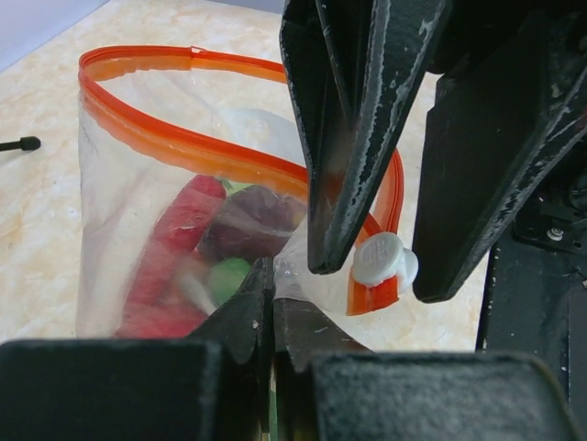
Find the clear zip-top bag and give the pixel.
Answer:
(116, 220)

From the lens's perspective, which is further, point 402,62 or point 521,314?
point 521,314

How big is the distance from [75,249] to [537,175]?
39.9 centimetres

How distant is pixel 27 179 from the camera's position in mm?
439

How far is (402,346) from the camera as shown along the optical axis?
0.334 metres

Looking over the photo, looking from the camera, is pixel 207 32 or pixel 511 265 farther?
pixel 207 32

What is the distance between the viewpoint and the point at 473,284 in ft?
1.217

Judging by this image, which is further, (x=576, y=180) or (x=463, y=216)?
(x=576, y=180)

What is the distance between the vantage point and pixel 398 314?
351 millimetres

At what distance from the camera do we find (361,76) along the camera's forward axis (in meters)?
0.095

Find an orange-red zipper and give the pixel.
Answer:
(179, 144)

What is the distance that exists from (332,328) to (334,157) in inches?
1.72

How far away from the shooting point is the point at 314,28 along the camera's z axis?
122 mm

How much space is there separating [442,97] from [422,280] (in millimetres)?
55

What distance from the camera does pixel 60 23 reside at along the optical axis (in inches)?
26.28

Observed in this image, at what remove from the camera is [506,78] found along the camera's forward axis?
0.096 meters

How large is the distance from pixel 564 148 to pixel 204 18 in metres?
0.711

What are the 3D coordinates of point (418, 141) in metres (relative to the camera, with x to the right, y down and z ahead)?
(0.151, -0.096, 0.489)

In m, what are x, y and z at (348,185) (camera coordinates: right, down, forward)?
(0.012, -0.008, 0.091)
